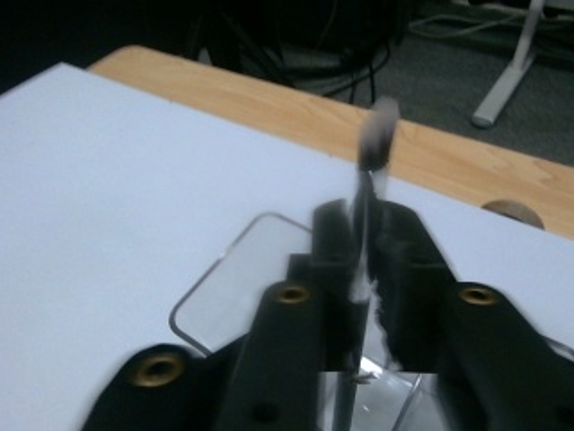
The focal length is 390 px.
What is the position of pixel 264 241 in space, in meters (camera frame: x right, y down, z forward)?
(-0.016, 0.019, 0.289)

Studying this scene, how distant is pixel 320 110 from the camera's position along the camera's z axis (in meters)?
0.42

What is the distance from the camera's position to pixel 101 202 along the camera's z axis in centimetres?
34.3

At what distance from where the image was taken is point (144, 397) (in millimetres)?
54

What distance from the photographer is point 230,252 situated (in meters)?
0.29

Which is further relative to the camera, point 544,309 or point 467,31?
point 467,31

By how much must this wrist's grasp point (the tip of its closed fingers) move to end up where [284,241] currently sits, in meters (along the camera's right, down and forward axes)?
(-0.020, 0.012, 0.175)

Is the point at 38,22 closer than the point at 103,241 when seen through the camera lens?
No

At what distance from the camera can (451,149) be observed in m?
0.35

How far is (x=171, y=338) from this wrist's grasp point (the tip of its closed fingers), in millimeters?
182

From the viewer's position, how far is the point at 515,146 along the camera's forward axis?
118.6 cm

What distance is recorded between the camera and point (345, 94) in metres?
1.48

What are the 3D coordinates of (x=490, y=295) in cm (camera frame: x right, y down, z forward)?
(3.7, 1.4, 6.7)

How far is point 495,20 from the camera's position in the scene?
5.451ft

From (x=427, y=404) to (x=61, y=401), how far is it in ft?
0.68

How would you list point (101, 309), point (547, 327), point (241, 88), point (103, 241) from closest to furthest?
point (547, 327) < point (101, 309) < point (103, 241) < point (241, 88)

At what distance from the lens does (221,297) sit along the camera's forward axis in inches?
10.41

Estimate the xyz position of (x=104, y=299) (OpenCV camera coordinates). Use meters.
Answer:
(-0.124, 0.057, 0.279)

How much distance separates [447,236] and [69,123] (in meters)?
0.39

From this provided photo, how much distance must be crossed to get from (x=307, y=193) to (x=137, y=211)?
0.458 ft

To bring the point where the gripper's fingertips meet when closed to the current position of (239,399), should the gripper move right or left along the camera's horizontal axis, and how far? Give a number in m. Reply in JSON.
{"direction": "left", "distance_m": 0.025}

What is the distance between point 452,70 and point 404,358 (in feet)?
5.45

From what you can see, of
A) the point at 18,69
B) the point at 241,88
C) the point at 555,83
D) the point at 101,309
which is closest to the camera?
the point at 101,309

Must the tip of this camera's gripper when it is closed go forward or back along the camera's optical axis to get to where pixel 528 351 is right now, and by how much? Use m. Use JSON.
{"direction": "back", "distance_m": 0.057}

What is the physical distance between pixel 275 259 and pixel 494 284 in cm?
14.6

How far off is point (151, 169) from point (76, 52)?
38.78 inches

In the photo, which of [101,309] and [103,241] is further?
[103,241]
